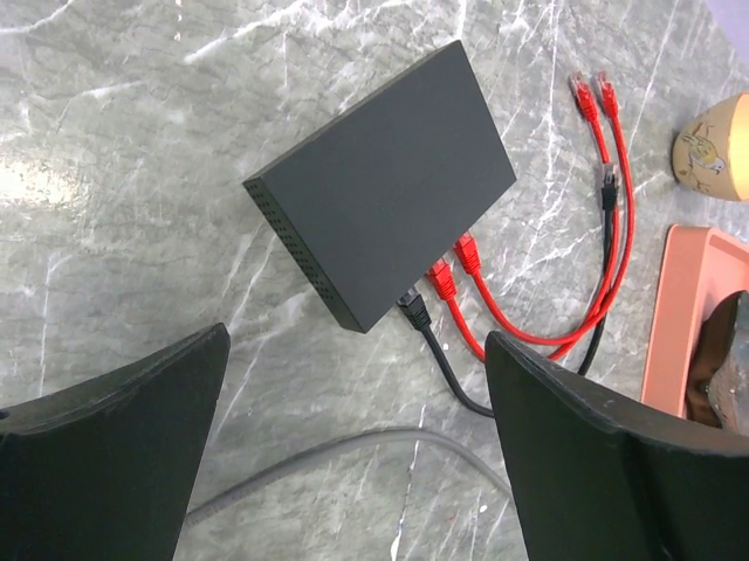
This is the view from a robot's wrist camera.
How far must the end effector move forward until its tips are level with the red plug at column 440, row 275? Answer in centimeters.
about 10.9 centimeters
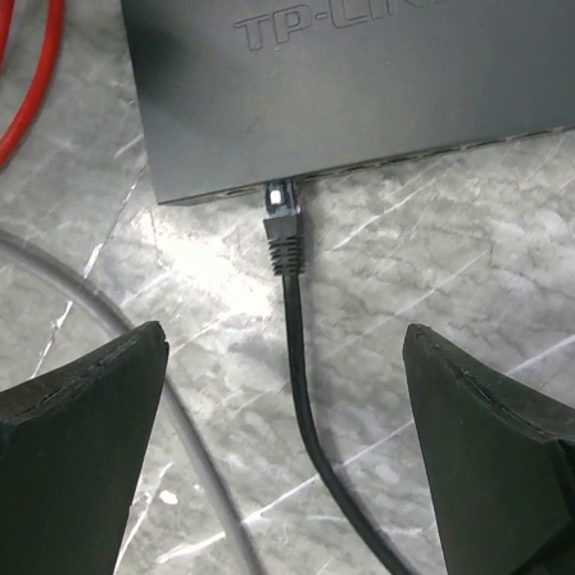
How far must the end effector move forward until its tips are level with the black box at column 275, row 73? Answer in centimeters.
about 7.7 centimeters
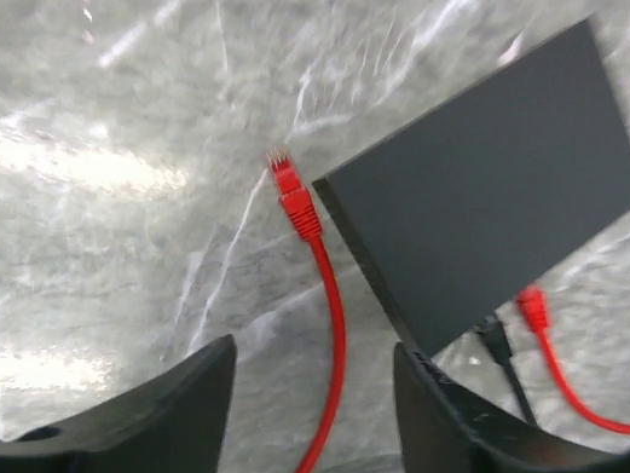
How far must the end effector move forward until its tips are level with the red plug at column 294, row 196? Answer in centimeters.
about 8.7 centimeters
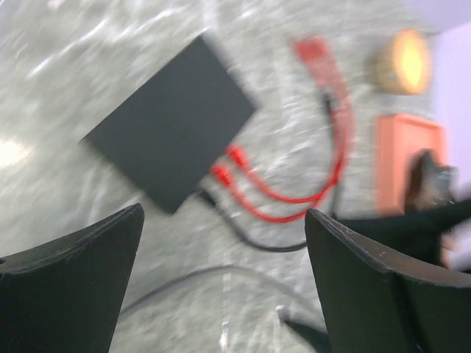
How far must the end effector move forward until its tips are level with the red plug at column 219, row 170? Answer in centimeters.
about 11.8 centimeters
